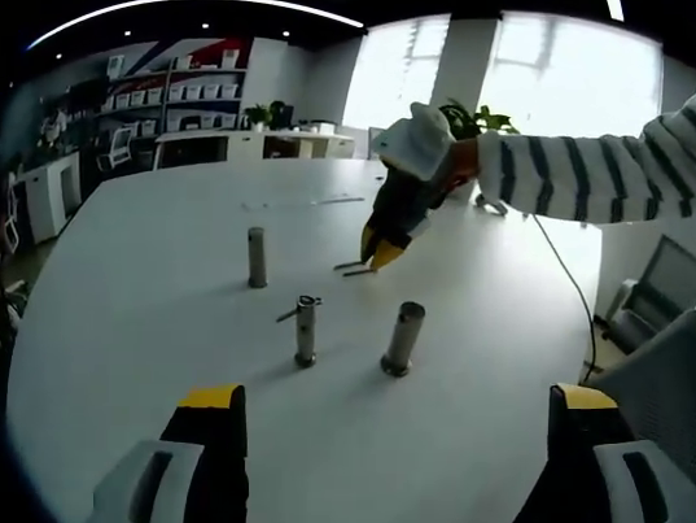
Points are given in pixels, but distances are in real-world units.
Straight-line distance, the spot at column 567, row 169 to the spot at column 530, row 65: 2717 millimeters.
Between the spot at column 530, row 65 and the spot at column 567, row 169, the one that comes first in depth is the spot at column 567, row 169.
The spot at column 616, row 353 sits 1124 millimeters from the camera.
The spot at column 463, row 109 is at a depth of 779 millimeters.
Relative to the camera, the spot at column 320, row 144 sits at a depth of 3226 millimeters.
Looking at the spot at column 340, row 406 and the spot at column 405, row 90, the camera sits closer to the spot at column 340, row 406.
The vector from the spot at column 463, row 109 to the spot at column 616, row 353 has a length of 1883 millimeters.
